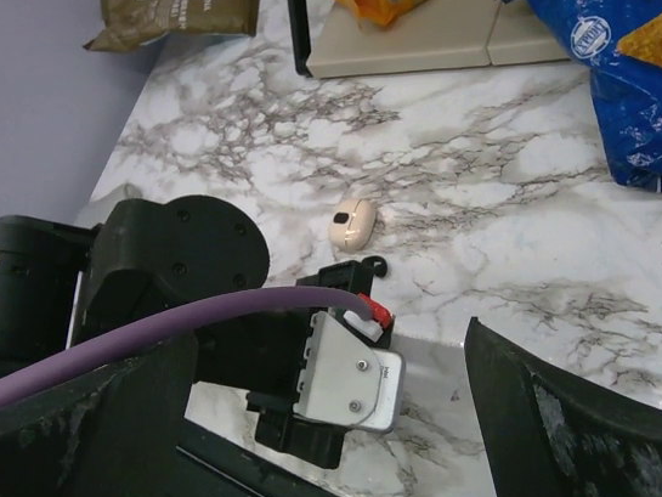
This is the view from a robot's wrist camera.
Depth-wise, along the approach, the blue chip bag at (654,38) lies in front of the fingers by 25.8 centimeters.
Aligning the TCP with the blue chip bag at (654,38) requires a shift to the right.
